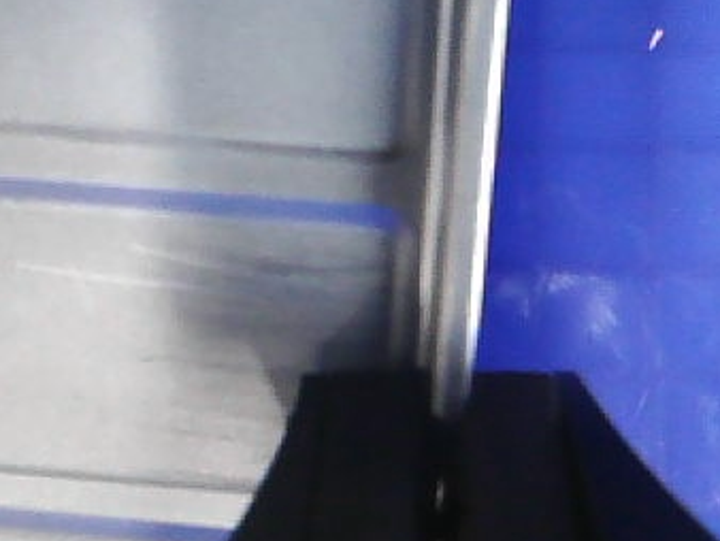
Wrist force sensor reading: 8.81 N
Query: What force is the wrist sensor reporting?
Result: The wrist sensor is reporting a force of 8.81 N.
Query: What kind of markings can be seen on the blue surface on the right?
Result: It has pale scuff-like smudges and a small light mark near the top.
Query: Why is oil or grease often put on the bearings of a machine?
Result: It reduces friction and wear so that the parts move smoothly.
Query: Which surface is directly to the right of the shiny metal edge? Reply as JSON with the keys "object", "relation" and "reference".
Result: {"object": "blue surface", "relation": "right of", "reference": "shiny metal edge"}
Query: Are the camera and the point at (684, 107) separated by more than 10 centimeters? Return a boolean.
Result: true
Query: Where along the depth axis is the silver tray at (67, 107), counting from the camera (centimetres)? Roughly is fine.
Result: About 12 centimeters from the camera.
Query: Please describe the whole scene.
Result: A grey metallic surface with lines and blue strips across it fills the left side, and a bright blue surface fills the right. A shiny metal edge runs between them, and the dark gripper fingers reach in from the bottom. The picture is somewhat blurry.
